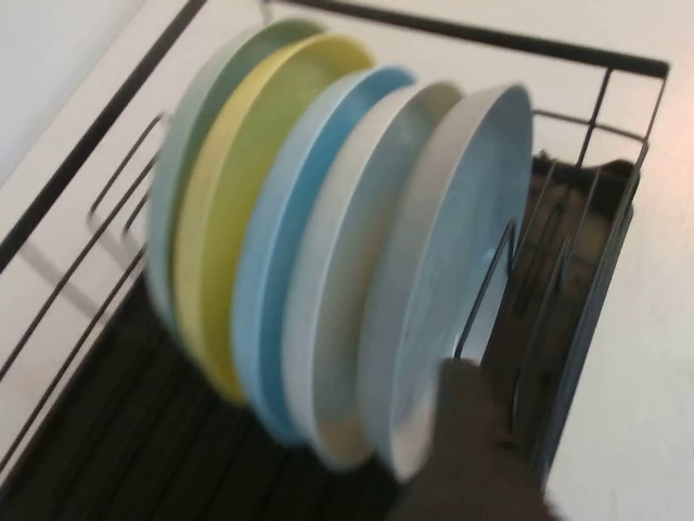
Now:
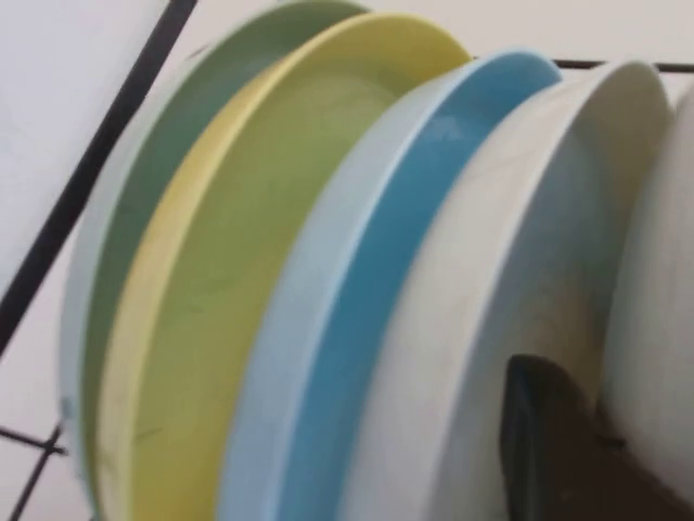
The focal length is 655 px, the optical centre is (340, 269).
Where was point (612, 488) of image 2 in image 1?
on the gripper
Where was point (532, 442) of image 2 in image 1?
on the gripper
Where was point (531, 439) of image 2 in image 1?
on the gripper
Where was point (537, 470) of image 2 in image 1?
on the gripper
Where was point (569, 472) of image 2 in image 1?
on the gripper
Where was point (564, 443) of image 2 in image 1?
on the gripper
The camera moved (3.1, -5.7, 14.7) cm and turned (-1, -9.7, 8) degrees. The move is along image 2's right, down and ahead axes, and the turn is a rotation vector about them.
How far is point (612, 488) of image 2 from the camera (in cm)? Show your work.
In image 1: it moves with the camera, so can't triangulate
Depth by eye ~ 7.2 cm
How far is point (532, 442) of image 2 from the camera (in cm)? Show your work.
In image 1: it moves with the camera, so can't triangulate
Depth by eye ~ 8.3 cm
